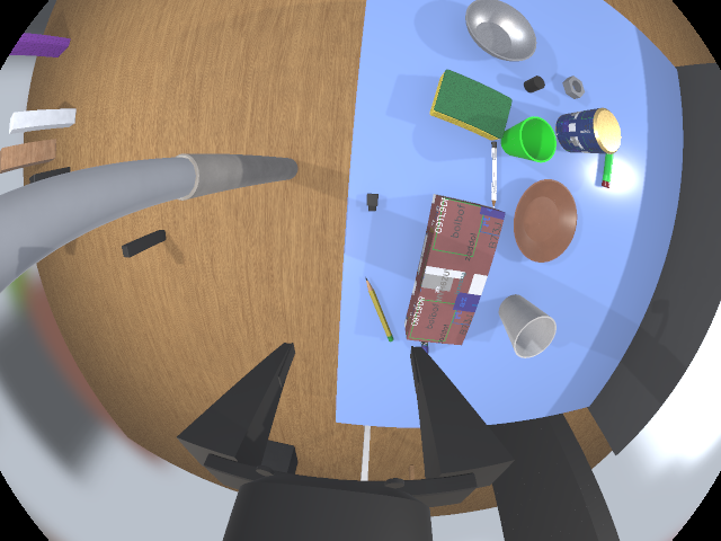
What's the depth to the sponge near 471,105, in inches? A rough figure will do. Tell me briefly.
Approximately 12 inches.

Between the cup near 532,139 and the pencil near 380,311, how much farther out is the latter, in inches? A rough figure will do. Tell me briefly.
Estimated 6 inches.

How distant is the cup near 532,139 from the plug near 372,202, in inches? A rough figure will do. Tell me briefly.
roughly 11 inches

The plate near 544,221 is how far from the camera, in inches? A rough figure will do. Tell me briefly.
About 15 inches from the camera.

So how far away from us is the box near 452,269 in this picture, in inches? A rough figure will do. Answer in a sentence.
The depth is 15 inches.

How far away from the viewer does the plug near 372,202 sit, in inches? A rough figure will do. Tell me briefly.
Around 15 inches.

